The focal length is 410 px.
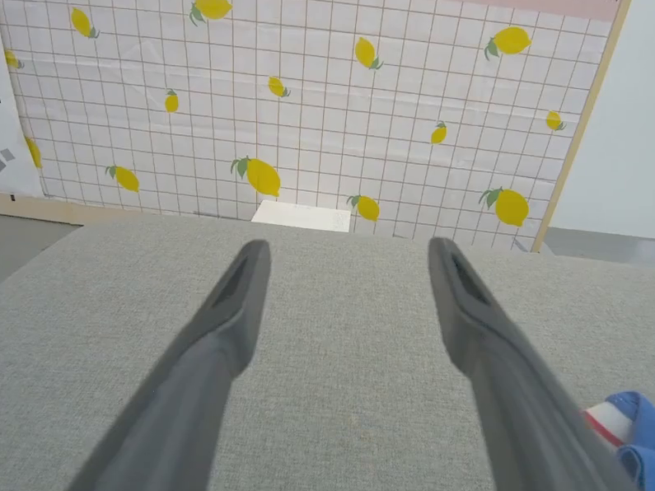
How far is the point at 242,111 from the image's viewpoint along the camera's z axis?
34.71 inches

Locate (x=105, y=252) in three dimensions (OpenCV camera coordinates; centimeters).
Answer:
(-22.7, 0.7, 41.1)

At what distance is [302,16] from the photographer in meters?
0.770

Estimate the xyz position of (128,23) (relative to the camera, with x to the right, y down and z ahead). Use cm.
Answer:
(-41.4, -46.2, 80.3)

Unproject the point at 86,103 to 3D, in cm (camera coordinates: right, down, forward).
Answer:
(-55.5, -32.9, 90.5)

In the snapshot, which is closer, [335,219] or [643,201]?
[335,219]

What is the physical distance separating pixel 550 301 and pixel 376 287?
0.164m

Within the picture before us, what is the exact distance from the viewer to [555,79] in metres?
0.791

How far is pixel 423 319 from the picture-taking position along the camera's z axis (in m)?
0.336

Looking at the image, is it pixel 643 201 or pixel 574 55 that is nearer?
pixel 574 55

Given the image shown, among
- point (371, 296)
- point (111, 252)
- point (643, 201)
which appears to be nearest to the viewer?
point (371, 296)

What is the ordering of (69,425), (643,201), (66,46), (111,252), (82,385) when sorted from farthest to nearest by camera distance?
(643,201)
(66,46)
(111,252)
(82,385)
(69,425)

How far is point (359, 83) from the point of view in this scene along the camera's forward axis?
32.64 inches

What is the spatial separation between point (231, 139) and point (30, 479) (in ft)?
2.629

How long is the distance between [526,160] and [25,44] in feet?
3.729

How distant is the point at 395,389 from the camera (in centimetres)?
27.4

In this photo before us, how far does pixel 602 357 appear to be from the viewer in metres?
0.310

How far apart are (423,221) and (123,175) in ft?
2.478

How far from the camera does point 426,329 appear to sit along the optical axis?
0.326m

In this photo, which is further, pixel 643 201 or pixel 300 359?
pixel 643 201

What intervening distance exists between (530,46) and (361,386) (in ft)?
2.593

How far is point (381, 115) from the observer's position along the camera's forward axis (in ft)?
2.824

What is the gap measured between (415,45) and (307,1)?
230 millimetres
